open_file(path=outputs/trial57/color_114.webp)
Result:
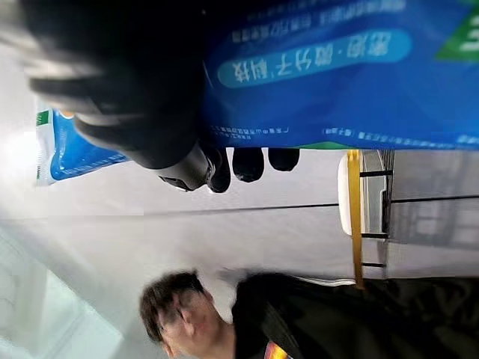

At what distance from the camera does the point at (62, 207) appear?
0.893 meters

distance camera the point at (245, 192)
0.533 meters

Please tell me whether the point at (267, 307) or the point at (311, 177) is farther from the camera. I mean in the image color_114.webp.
The point at (267, 307)

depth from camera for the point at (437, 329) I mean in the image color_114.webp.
0.381 meters

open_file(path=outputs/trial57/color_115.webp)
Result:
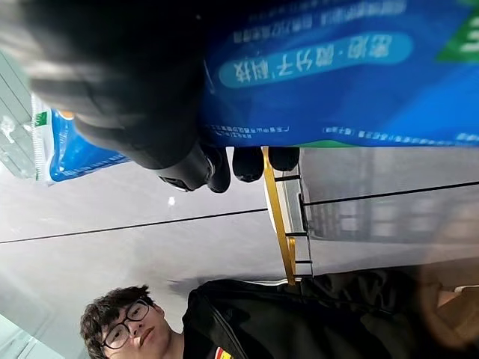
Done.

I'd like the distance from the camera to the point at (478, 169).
0.343 meters

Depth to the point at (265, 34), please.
0.062 meters

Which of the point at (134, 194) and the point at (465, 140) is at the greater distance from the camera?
The point at (134, 194)

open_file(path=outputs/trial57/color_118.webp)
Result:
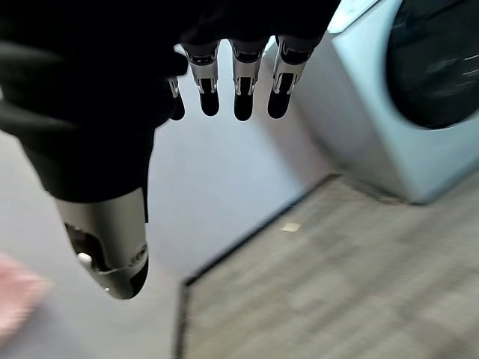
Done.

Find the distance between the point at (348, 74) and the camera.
0.687 meters

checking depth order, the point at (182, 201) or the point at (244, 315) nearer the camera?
The point at (244, 315)

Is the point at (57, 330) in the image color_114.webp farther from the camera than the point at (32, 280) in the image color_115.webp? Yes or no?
Yes

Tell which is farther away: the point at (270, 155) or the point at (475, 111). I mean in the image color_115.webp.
The point at (270, 155)

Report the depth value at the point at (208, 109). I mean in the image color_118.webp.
0.193 meters

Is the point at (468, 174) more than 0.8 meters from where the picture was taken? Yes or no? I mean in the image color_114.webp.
No

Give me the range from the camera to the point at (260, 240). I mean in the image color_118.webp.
1.324 meters

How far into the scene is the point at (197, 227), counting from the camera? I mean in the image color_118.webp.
1.204 meters

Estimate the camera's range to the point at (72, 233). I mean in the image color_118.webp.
0.121 meters

